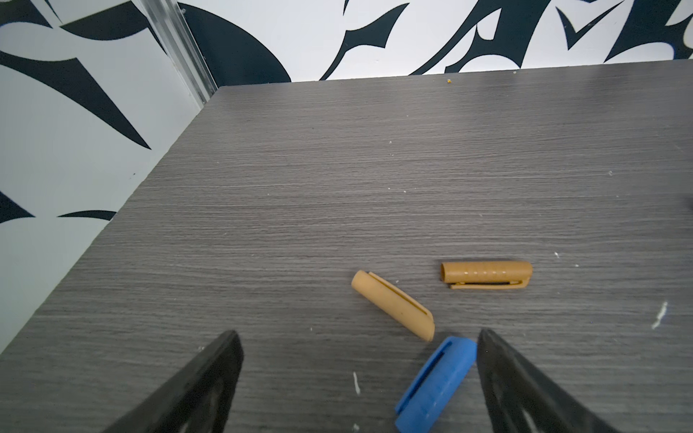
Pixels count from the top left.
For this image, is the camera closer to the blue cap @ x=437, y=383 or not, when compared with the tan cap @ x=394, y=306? yes
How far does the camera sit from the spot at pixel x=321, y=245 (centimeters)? 20.1 cm
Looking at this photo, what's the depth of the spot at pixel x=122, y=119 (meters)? 0.315 m
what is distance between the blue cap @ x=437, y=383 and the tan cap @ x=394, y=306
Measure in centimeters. 4.2 cm
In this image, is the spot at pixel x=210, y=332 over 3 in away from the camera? yes
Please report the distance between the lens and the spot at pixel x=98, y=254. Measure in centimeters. 21.8 cm
